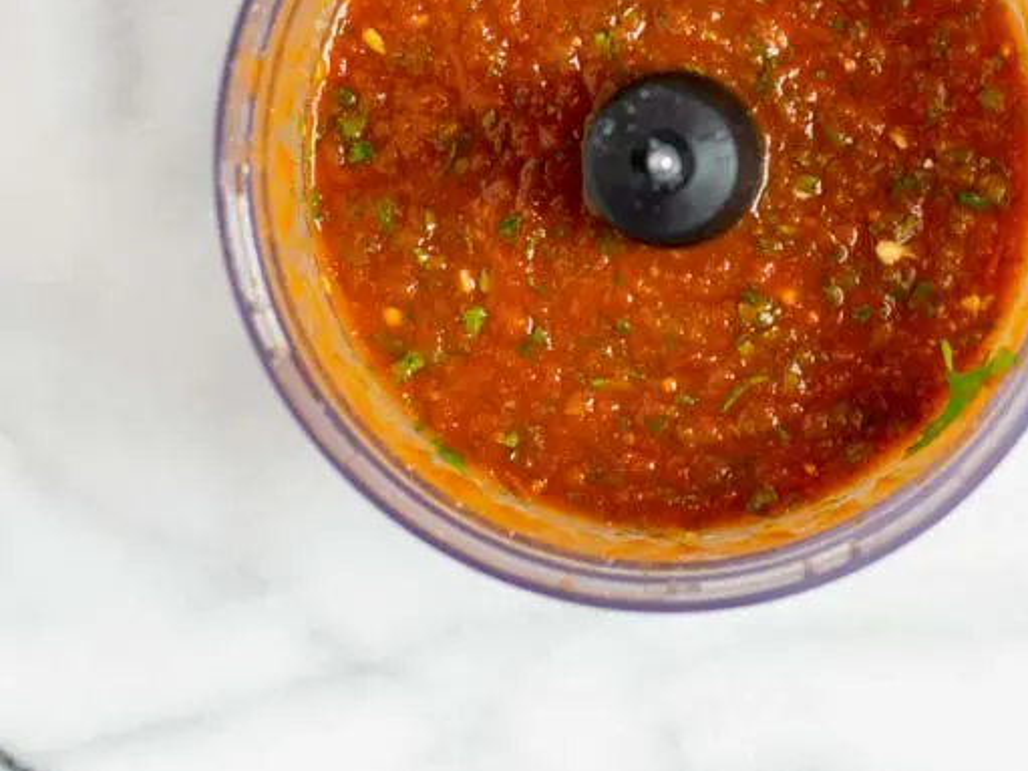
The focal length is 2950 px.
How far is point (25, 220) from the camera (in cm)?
63.3
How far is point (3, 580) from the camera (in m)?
0.639
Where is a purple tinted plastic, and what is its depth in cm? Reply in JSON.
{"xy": [851, 530], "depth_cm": 59.5}
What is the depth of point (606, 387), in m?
0.593
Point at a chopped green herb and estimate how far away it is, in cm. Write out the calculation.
Location: (962, 391)
Opposite edges: (908, 451), (1002, 347)
Size in pixels = √((1002 − 908)² + (451 − 347)²) = 140 px
Real size ≈ 2.8 cm
Depth = focal length × real size / size in pixels = 2950 × 2.8 / 140 = 59.0 cm
